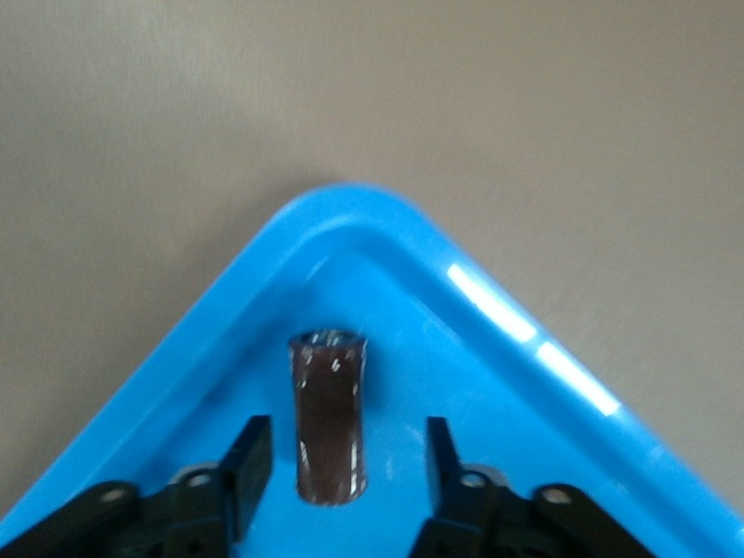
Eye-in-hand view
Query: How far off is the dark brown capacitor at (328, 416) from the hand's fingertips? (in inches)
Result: 0.9 inches, roughly.
